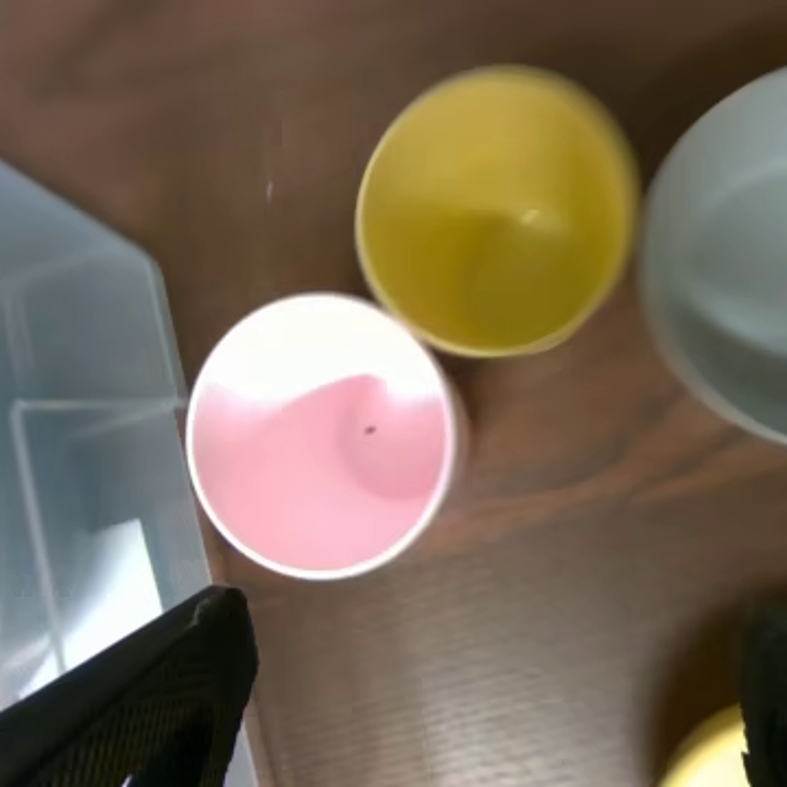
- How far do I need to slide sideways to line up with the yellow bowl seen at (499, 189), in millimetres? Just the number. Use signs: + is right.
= 4
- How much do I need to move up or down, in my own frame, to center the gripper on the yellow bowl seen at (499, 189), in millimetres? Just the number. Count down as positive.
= -32
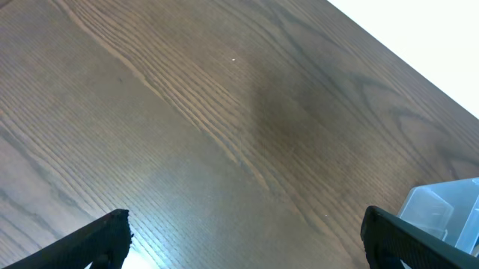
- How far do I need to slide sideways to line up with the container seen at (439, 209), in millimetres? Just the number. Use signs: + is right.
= 324
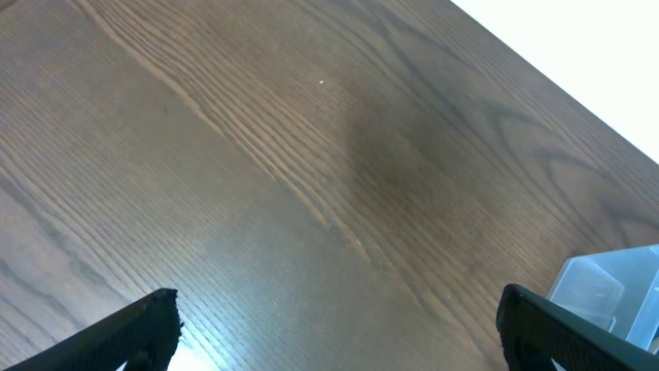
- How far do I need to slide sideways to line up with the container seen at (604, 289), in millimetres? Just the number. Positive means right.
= 325
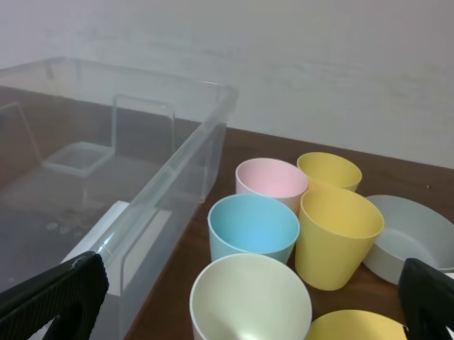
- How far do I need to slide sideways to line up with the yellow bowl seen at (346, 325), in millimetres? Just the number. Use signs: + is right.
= 74
